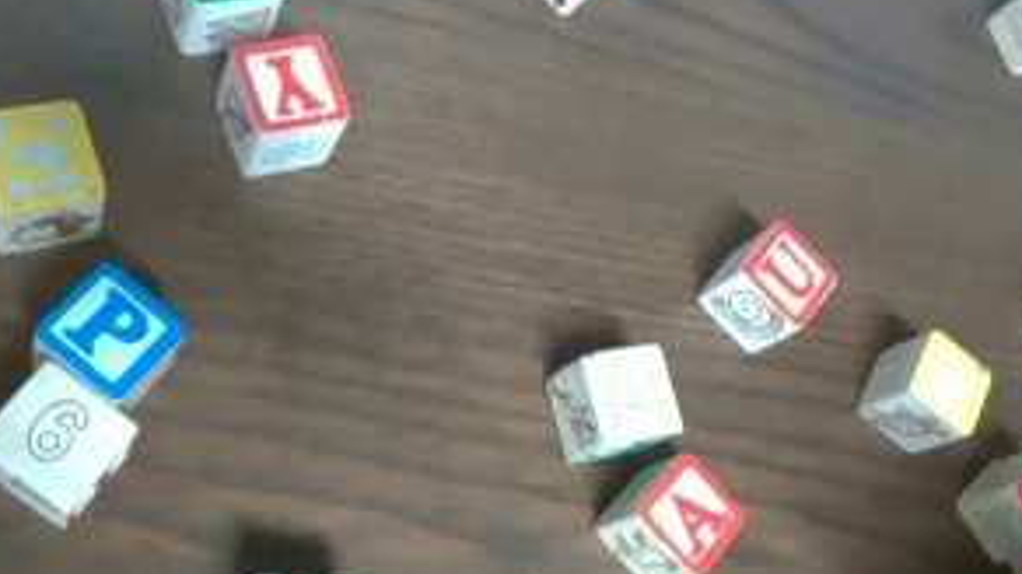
### need width of the blue-marked block near (113, 330)
Give it in cm. Round it.
3

### What's the z-distance of the blue-marked block near (113, 330) from the camera in cm? Round it.
31

### Tell me the distance between the camera and the yellow block near (33, 155). Give it in cm. Round it.
31

